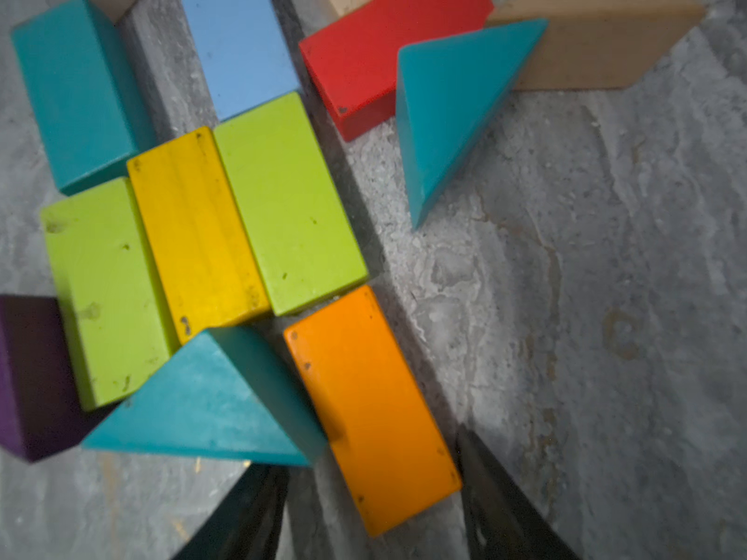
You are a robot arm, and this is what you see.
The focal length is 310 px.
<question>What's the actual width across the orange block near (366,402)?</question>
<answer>roughly 27 millimetres</answer>
